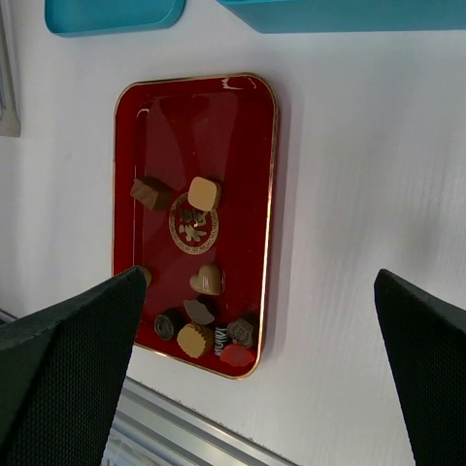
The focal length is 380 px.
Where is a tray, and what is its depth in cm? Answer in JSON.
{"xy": [209, 126], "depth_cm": 32.1}
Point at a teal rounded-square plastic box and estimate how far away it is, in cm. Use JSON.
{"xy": [265, 15], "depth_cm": 25.5}
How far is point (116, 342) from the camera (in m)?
0.12
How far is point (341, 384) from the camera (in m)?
0.28
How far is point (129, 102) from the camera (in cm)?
34.5
